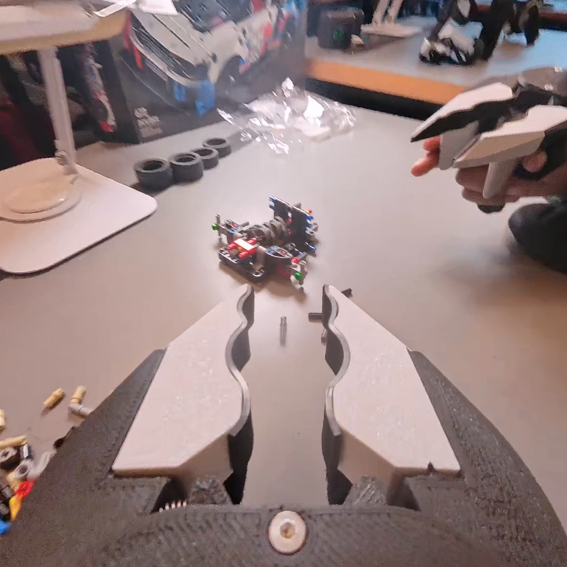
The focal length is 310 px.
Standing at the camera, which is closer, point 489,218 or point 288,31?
point 489,218

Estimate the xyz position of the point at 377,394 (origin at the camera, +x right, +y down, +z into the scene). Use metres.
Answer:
(0.024, 0.029, 0.077)

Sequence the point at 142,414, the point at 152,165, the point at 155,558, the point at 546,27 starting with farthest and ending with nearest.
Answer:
the point at 546,27, the point at 152,165, the point at 142,414, the point at 155,558

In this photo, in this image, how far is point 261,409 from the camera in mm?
203

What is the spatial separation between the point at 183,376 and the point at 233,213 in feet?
1.05

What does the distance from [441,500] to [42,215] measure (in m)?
0.43

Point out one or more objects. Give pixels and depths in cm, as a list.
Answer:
- part-built Lego chassis [268, 244]: 31.1 cm
- crumpled plastic bag [292, 119]: 58.5 cm
- white book stand [38, 220]: 35.2 cm

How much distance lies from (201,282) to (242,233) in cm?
6.4

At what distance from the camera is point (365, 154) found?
20.69 inches

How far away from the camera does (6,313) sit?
0.852 feet

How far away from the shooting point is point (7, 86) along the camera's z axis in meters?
1.60

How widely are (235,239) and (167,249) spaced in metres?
0.08

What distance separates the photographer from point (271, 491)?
167mm

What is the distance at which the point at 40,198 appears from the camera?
0.37 m

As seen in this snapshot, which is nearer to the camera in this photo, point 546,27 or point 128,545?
point 128,545

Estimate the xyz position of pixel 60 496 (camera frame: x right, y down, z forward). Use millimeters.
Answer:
(-41, 40, 55)

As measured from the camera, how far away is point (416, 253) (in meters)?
0.34

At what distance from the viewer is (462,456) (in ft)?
0.20
